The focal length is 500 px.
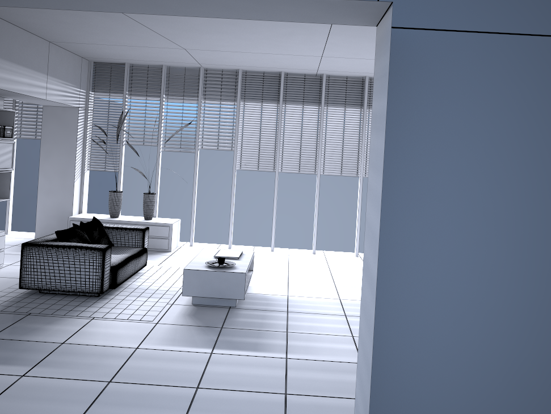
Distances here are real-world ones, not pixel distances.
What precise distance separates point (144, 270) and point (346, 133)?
400cm

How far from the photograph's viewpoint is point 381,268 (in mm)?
2303

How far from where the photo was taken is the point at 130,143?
8605mm

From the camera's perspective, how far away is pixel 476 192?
7.41 ft

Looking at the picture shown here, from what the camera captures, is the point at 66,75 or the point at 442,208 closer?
the point at 442,208

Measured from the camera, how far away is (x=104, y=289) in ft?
17.6

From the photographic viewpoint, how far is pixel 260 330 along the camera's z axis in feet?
15.6

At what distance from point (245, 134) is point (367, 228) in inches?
256

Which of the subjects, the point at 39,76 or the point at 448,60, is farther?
the point at 39,76

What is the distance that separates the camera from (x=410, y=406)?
93.0 inches

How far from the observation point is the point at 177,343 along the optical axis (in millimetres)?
4320

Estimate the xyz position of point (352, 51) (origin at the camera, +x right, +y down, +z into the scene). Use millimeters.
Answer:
(1015, -2053, 6437)

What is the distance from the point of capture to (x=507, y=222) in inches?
89.2

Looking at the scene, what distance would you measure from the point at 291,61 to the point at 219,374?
4.96 m

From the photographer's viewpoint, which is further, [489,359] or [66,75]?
[66,75]

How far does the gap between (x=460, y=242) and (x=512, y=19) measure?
3.40 feet

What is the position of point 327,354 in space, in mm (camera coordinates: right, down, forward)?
(432, 1208, 4273)

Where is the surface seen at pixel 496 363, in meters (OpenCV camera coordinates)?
(1.00, 0.70, 2.33)

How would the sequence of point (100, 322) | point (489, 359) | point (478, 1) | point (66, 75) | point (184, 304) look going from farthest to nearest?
point (66, 75)
point (184, 304)
point (100, 322)
point (489, 359)
point (478, 1)

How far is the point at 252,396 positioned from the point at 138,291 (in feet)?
8.88

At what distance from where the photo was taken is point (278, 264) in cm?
761

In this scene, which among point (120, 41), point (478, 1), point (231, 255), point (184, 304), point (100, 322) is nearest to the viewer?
point (478, 1)

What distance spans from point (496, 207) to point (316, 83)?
21.4ft
